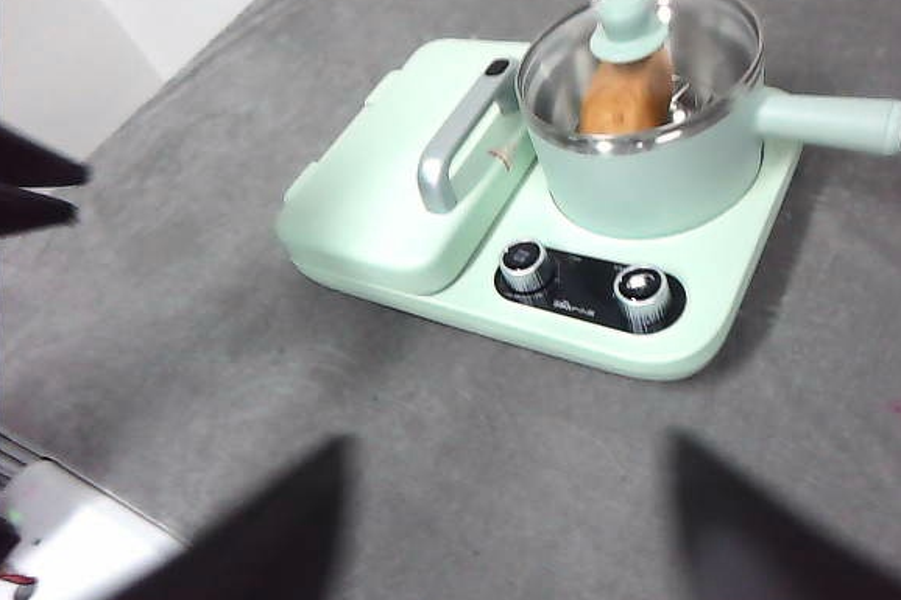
whats the distance to the steamer at pixel column 664, row 172 from the gripper fingers
roughly 33.8cm
How far must the end effector move forward until its tips are level with the potato at pixel column 625, row 92?
roughly 36.3cm
distance left right from fingers to the potato at pixel column 625, row 92?
7.8cm right
In the tool frame, what's the up-or-down component of the offset to the potato at pixel column 625, row 92 from the tool axis?
2.4cm up
